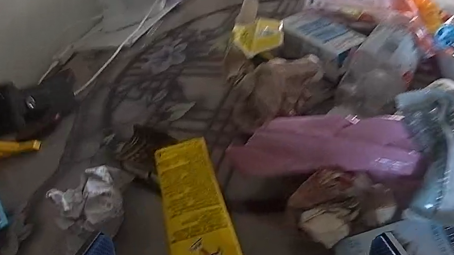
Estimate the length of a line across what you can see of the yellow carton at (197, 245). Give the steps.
Real size ≈ 3.8 cm
Edge pixels: (169, 254), (236, 234)
Size in pixels = √((236 - 169)² + (254 - 234)²) = 70 px
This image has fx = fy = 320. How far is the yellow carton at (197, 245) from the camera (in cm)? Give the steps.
Depth = focal length × real size / size in pixels = 320 × 3.8 / 70 = 17.4 cm
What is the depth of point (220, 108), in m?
0.337
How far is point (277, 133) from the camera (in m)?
0.210
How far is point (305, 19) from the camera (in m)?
0.366
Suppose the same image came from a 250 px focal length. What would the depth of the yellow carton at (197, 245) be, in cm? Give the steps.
Depth = focal length × real size / size in pixels = 250 × 3.8 / 70 = 13.6 cm
